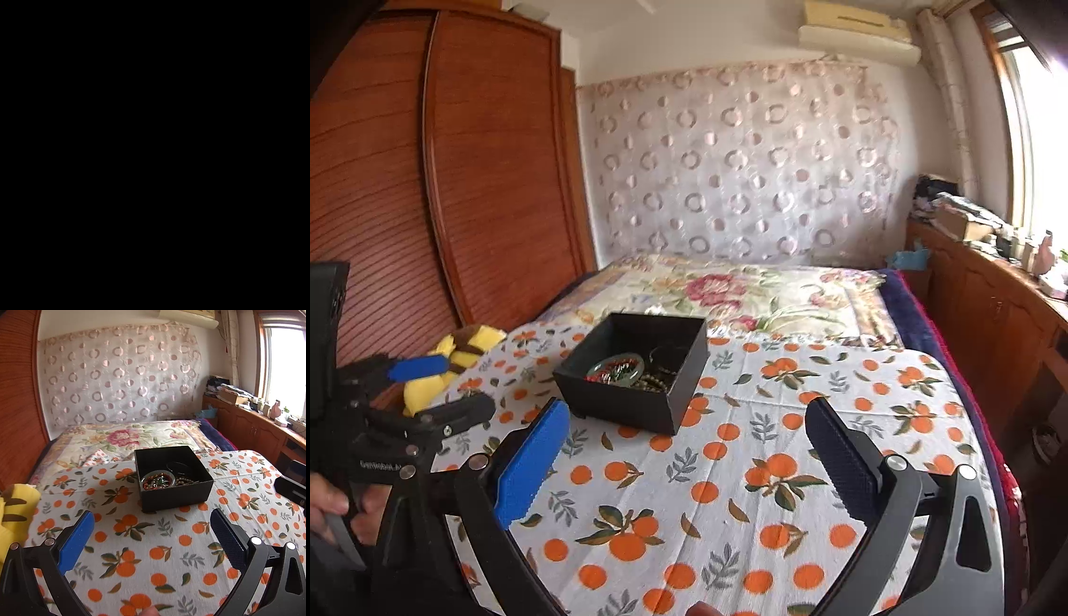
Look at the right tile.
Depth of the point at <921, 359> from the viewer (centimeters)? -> 28.9
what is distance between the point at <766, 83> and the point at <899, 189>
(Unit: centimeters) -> 117.9
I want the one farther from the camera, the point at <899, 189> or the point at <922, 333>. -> point at <899, 189>
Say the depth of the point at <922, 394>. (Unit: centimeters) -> 24.3
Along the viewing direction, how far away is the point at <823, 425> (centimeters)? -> 9.0
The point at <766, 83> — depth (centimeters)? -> 144.1
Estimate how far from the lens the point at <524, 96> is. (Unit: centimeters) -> 80.9
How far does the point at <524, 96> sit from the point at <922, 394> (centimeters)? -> 150.7
